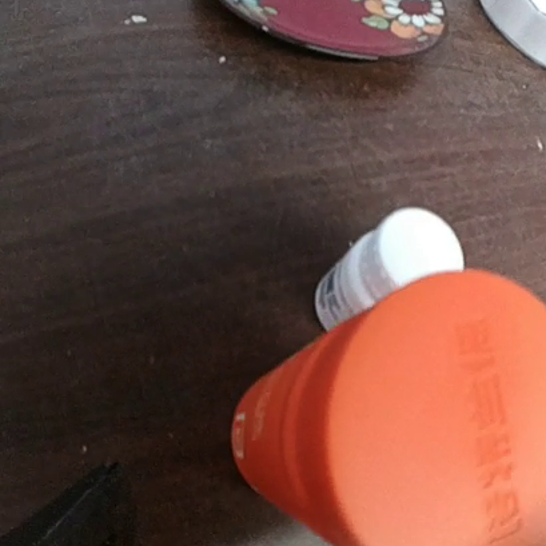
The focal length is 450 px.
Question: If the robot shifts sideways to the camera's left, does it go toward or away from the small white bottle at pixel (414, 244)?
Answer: away from

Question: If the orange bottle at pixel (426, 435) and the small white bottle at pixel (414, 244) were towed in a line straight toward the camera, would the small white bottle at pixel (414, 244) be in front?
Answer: no

